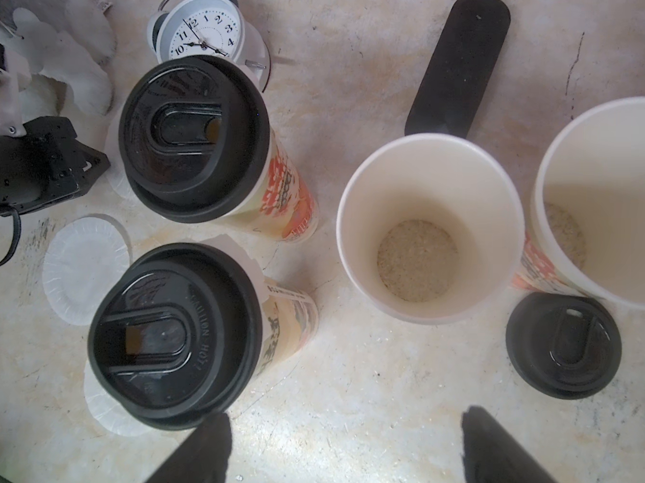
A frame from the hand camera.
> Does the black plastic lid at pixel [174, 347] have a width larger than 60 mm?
yes
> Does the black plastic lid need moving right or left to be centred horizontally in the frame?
right
